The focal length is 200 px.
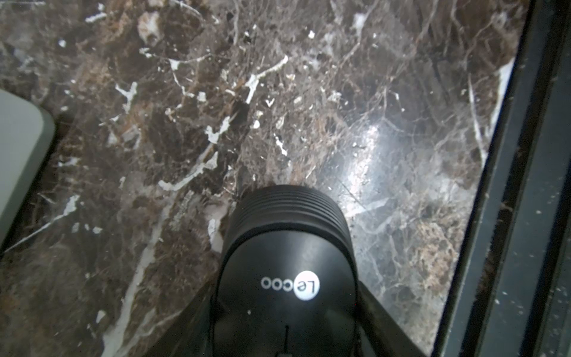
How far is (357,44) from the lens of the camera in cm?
10.6

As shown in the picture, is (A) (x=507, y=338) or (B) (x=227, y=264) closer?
(B) (x=227, y=264)

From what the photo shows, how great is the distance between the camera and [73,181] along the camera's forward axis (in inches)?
3.85

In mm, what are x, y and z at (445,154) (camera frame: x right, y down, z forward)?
(86, -12, 105)

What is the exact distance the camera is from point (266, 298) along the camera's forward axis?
0.069m

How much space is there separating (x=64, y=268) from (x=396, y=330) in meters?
0.146

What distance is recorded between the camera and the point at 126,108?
0.329 feet

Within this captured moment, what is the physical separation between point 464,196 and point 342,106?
0.256ft

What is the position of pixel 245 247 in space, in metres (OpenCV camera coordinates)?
(-0.013, 0.023, 0.072)

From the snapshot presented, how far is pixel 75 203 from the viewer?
3.84 inches

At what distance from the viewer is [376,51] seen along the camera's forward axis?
0.106 m

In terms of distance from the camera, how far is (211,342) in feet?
0.258

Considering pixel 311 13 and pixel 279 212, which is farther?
pixel 311 13

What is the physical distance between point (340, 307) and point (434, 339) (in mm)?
71

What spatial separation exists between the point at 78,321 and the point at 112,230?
0.140 feet

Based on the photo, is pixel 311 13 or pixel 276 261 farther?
pixel 311 13

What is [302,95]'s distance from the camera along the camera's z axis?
104 mm
